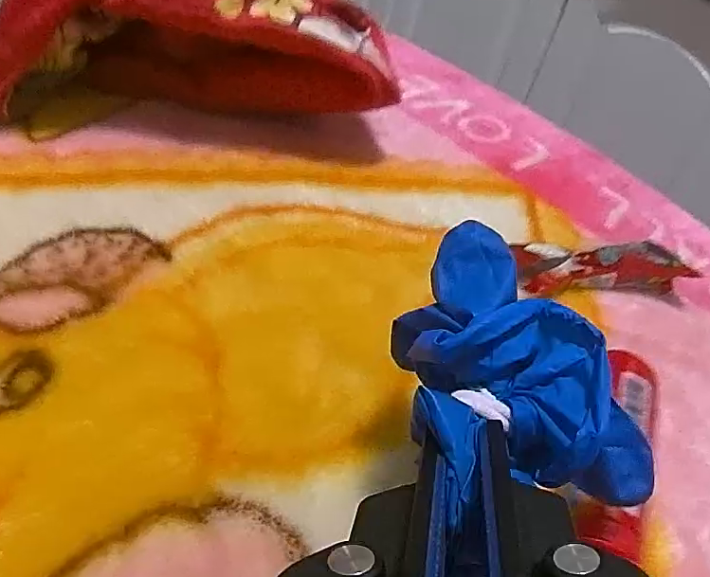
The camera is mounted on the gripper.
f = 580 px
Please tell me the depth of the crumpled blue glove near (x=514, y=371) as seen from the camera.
That's 13 cm.
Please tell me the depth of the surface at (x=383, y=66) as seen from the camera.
That's 29 cm.
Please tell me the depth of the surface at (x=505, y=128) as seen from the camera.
That's 39 cm.
